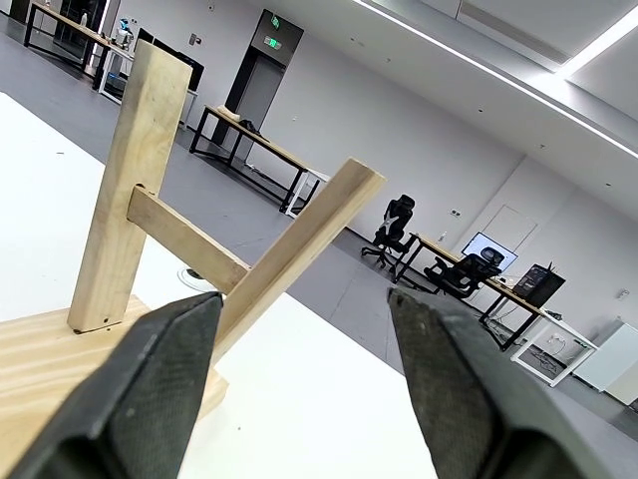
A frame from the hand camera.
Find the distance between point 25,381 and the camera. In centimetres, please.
Its depth is about 18.8 cm.
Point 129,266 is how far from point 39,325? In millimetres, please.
Roughly 79 mm in a straight line.
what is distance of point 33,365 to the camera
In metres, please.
0.199 m from the camera.
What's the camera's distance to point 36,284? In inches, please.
It's 10.3 in away.
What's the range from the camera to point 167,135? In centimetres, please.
Looks like 20.2 cm.
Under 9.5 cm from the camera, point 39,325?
no
